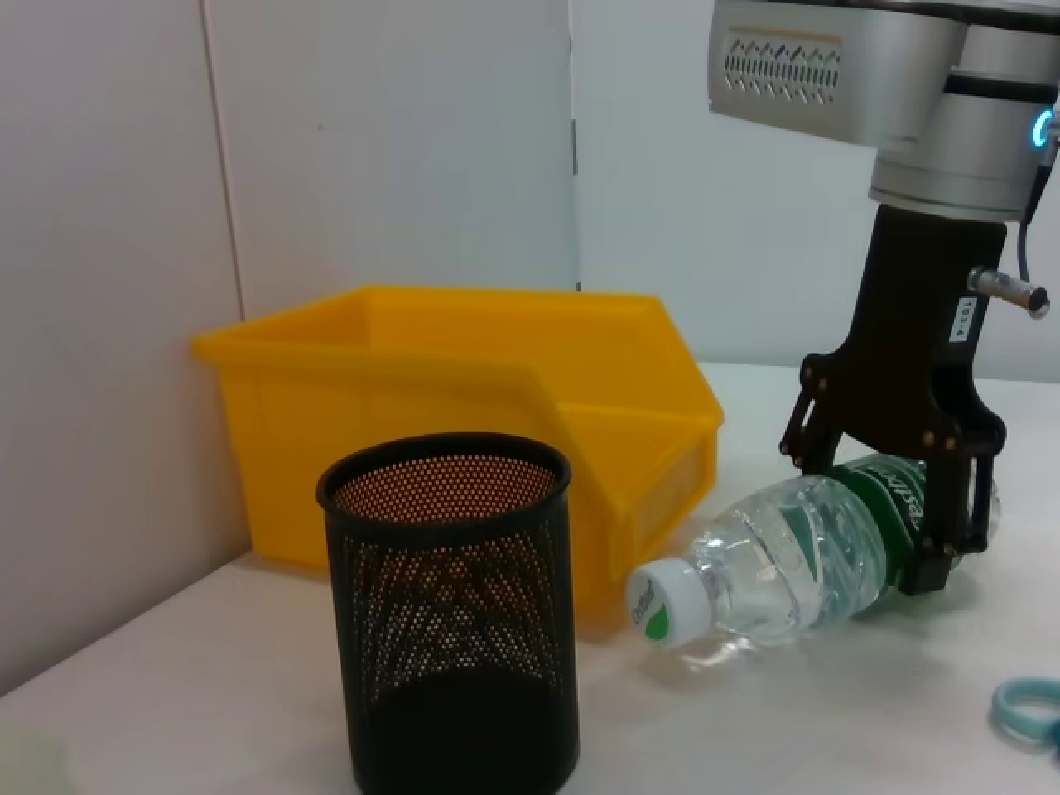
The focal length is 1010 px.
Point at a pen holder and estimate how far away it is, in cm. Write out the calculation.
Position in the image: (451, 630)
Edge pixels: (335, 619), (574, 611)
Span in pixels = √((574 - 335)² + (619 - 611)²) = 239 px
Physical span ≈ 7.7 cm
Depth = focal length · physical span / span in pixels = 1010 · 7.7 / 239 = 32.5 cm
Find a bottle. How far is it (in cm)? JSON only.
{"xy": [779, 565], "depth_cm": 38.0}
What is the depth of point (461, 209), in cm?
69.9
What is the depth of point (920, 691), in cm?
37.3
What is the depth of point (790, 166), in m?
0.778
